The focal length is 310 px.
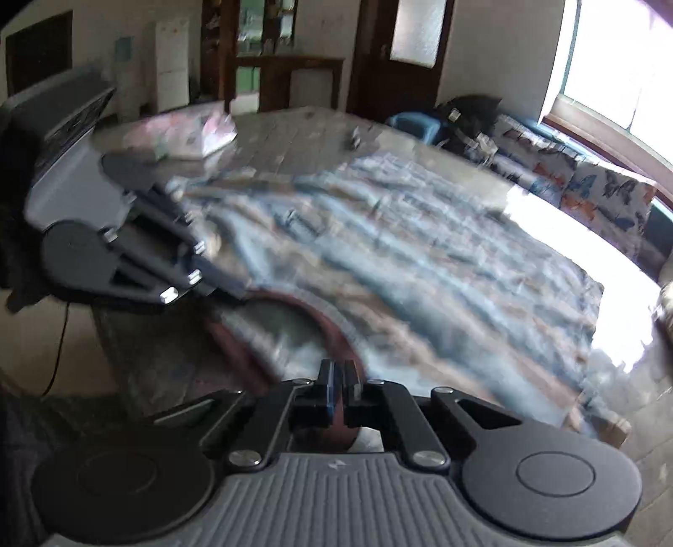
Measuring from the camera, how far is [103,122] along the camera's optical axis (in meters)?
3.04

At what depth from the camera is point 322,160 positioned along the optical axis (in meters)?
0.49

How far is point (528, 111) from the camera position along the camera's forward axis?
1.50m

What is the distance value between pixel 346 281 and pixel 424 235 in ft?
0.45

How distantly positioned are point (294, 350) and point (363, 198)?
252 mm

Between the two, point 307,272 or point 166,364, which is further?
point 307,272

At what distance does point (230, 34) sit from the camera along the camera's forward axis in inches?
122.67

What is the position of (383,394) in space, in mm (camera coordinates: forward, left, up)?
(90, -14, -31)

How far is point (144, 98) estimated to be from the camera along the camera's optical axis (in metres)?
3.23

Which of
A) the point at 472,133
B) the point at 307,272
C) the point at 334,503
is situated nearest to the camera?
the point at 334,503

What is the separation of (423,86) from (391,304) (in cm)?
250.0

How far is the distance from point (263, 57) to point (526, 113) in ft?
7.08

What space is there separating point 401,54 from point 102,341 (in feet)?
9.87

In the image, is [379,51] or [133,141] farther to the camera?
[379,51]

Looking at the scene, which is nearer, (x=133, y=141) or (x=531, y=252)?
(x=531, y=252)

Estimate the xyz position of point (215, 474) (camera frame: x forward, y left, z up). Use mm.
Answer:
(50, 23, -35)

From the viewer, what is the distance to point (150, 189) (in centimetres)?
18.9

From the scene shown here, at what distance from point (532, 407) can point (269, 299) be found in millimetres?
225

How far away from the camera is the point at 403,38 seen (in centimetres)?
204.0

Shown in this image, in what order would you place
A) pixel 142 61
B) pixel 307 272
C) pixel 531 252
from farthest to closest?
pixel 142 61
pixel 531 252
pixel 307 272

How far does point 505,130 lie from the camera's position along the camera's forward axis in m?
1.52

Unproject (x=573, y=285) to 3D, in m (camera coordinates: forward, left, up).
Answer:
(0.315, -0.304, 0.008)

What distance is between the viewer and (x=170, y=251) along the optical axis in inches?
7.71
